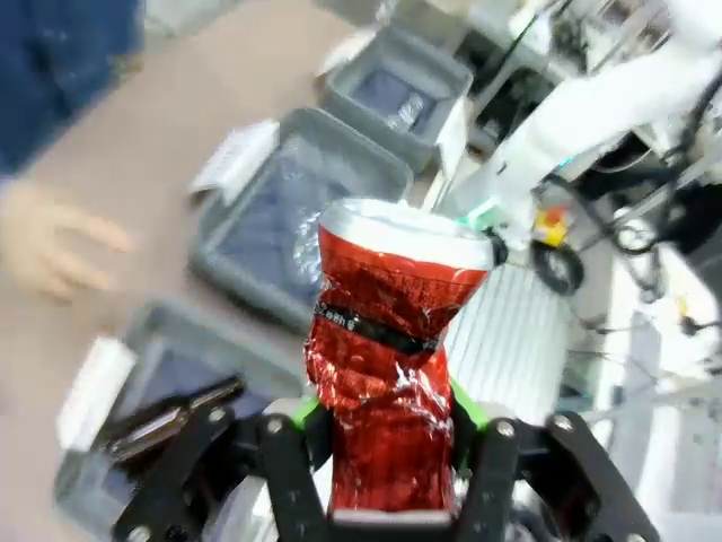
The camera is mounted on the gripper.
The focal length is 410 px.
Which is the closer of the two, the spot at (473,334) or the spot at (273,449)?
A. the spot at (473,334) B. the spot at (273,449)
B
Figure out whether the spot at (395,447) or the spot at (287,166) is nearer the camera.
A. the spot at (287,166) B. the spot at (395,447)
B
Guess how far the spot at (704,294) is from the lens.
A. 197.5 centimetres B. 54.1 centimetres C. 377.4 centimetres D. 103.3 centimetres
D
